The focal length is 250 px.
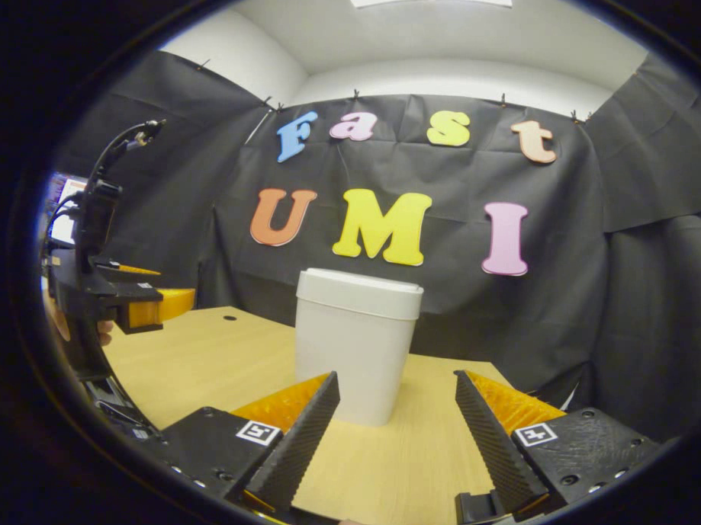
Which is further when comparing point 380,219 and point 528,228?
point 380,219

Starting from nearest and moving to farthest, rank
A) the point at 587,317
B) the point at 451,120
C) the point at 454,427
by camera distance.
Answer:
the point at 454,427 < the point at 587,317 < the point at 451,120

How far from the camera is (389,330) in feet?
1.09

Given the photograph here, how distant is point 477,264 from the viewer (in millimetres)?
746

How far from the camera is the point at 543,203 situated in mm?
656

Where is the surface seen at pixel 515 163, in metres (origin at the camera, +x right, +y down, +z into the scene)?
(0.632, -0.470, 0.733)

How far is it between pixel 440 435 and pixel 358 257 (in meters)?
0.73

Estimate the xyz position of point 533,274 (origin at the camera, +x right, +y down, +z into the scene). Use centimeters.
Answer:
(62.1, 4.4, 66.0)

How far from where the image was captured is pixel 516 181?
2.379 ft

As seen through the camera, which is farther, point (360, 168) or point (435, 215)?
point (360, 168)

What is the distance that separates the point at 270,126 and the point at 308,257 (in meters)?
0.98

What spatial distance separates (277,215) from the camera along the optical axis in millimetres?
1063

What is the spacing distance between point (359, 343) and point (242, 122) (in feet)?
4.92

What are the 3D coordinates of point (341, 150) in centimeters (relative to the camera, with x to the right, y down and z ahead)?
(-6.7, -58.8, 102.5)

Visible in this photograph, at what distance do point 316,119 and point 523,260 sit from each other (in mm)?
1272

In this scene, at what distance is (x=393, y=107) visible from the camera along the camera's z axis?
984mm

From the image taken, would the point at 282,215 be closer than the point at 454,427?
No

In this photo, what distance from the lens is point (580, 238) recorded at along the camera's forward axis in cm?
58.2

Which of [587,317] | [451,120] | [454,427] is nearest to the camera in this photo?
[454,427]

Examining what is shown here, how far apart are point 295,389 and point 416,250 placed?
78.6 centimetres

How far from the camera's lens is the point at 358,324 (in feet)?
1.13

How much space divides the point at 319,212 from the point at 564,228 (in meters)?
0.98

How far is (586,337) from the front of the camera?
1.722 feet
